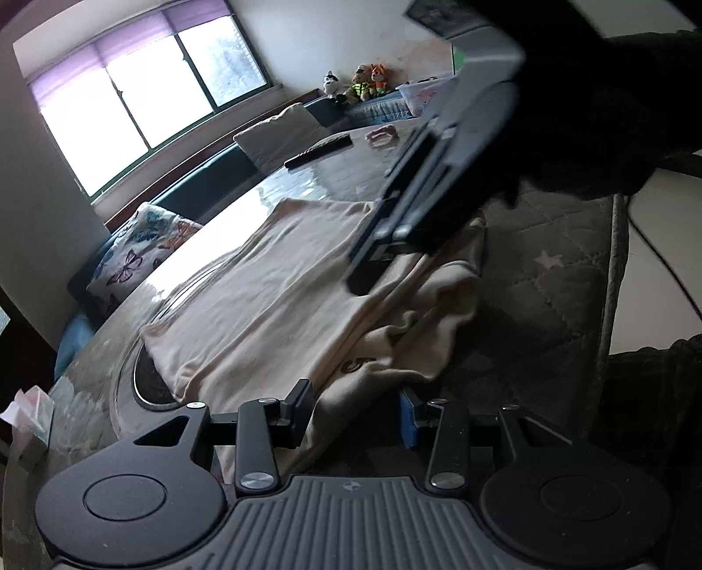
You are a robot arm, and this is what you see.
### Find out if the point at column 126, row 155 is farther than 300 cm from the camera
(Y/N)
N

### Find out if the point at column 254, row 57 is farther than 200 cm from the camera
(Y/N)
Y

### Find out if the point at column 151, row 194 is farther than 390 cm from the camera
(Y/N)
N

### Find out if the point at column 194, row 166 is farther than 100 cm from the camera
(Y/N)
Y

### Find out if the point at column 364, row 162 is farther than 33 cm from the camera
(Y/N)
Y

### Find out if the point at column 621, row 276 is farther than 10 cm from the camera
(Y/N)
Y

